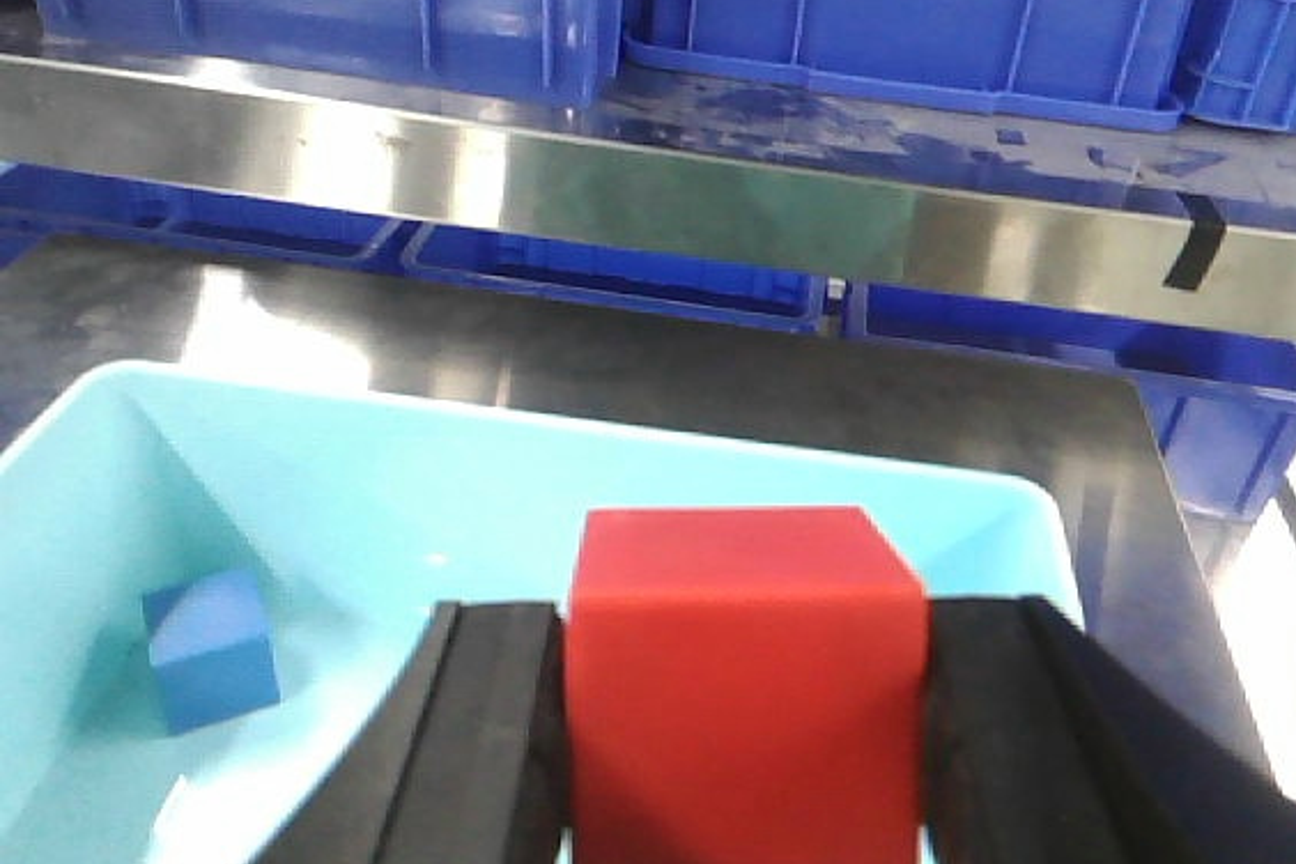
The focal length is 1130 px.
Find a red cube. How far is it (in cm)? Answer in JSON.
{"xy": [741, 727], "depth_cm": 10.4}
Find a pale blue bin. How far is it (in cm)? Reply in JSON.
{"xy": [688, 456], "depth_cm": 37.1}
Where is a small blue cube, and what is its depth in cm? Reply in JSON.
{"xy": [214, 653], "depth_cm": 36.0}
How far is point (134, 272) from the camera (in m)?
0.604
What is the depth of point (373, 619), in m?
0.418
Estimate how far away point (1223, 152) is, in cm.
67.3
